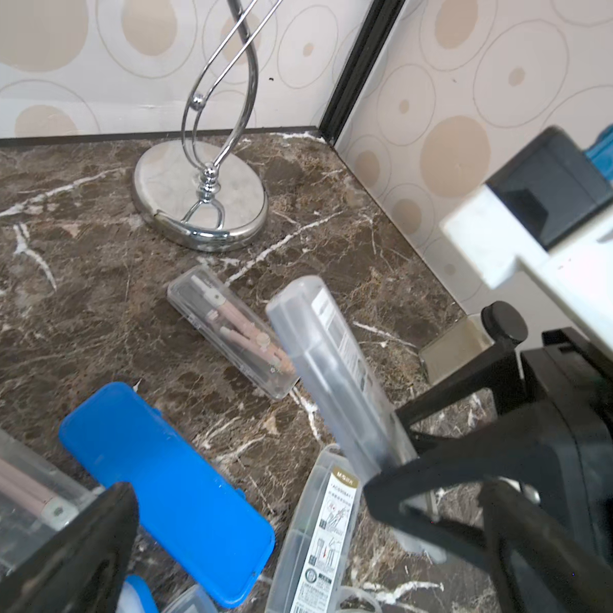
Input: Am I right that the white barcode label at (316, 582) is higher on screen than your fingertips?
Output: no
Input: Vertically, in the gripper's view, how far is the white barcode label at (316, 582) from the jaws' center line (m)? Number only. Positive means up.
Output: -0.171
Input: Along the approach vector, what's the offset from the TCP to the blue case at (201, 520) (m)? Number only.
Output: 0.078
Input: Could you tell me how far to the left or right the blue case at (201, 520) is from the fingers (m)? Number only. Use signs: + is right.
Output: -0.069
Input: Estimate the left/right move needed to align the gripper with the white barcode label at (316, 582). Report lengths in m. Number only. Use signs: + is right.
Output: +0.007
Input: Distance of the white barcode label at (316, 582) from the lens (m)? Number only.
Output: 0.230
